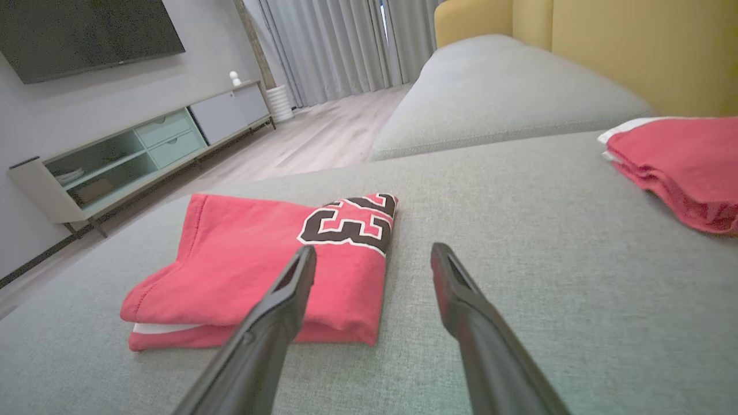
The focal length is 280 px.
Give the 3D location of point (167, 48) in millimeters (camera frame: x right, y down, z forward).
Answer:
(-1612, -1457, 2193)

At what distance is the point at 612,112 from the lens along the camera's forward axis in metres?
0.468

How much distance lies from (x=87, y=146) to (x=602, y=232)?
225.4 centimetres

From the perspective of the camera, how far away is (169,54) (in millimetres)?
2209

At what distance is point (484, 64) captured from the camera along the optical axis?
0.937 meters

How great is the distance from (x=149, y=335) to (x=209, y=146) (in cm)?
241.7

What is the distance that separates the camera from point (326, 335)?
180 mm

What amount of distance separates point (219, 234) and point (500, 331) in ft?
0.859

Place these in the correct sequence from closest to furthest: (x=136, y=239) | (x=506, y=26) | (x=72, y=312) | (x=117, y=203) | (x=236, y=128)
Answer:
(x=72, y=312) < (x=136, y=239) < (x=117, y=203) < (x=506, y=26) < (x=236, y=128)

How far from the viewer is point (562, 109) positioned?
0.499 m

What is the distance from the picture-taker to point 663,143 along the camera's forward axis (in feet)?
0.729

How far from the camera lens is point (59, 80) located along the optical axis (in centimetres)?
162.3

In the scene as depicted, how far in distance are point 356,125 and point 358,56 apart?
1.654m

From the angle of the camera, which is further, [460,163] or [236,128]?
[236,128]

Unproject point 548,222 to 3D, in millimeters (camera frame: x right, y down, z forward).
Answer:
(137, -6, 214)

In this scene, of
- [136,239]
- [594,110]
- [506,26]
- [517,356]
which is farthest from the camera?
[506,26]

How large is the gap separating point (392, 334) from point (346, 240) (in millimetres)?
73

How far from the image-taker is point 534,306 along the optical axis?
164mm

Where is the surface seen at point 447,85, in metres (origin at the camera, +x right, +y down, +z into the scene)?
(0.224, -0.416, 0.810)

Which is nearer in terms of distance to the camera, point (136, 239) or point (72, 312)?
point (72, 312)

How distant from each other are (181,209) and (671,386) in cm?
62.1

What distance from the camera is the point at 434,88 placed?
2.749 feet
